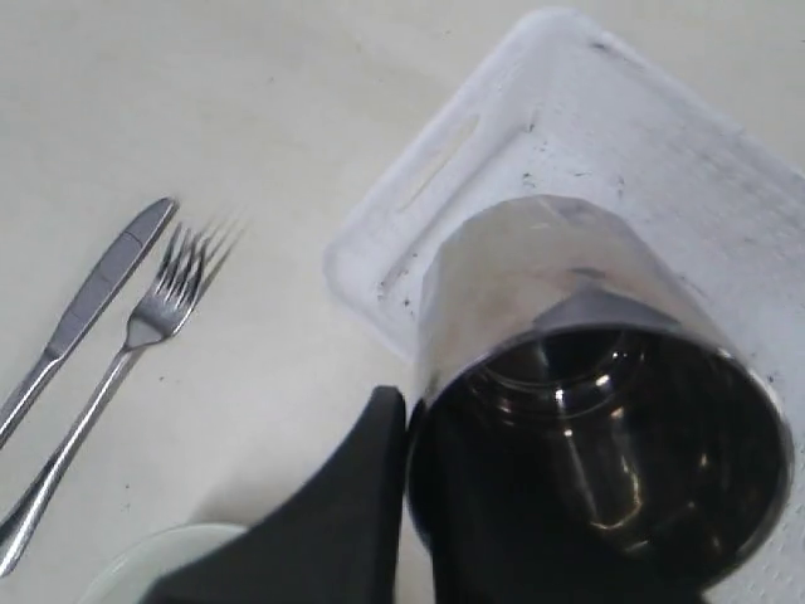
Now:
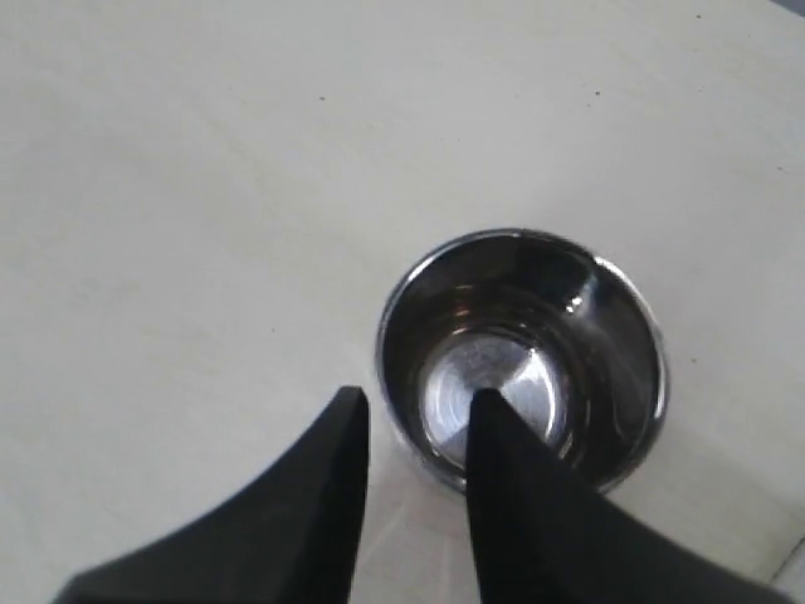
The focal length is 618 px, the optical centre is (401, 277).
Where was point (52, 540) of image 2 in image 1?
[52, 162]
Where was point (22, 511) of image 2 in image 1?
[32, 148]
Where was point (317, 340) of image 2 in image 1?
[204, 36]
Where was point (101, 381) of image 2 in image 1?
[70, 71]
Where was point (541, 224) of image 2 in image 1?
out of view
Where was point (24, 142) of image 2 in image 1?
out of view
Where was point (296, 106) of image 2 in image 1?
out of view
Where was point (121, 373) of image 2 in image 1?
[81, 65]
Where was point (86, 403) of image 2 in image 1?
[62, 84]
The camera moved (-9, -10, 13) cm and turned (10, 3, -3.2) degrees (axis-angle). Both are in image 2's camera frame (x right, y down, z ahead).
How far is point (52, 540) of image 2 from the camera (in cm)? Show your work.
In image 1: (52, 162)
Lens distortion: small
Without the rotation = (52, 162) rotated by (-10, -3, 3.2) degrees = (20, 249)
Disparity in y = 249 - 540 = -291 px
Pixels from centre = 249 - 277 = -28 px
Depth = (focal length · move down - pixels from centre · move ahead) / disparity = (618 · (-10) - (-28) · 13) / (-291) = (-6180 - (-364)) / (-291) = -5816 / (-291) = 20.0 cm
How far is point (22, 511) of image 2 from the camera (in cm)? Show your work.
In image 1: (32, 148)
Lens distortion: small
Without the rotation = (32, 148) rotated by (-10, -3, 3.2) degrees = (1, 234)
Disparity in y = 234 - 511 = -277 px
Pixels from centre = 234 - 277 = -43 px
Depth = (focal length · move down - pixels from centre · move ahead) / disparity = (618 · (-10) - (-43) · 13) / (-277) = (-6180 - (-559)) / (-277) = -5621 / (-277) = 20.3 cm
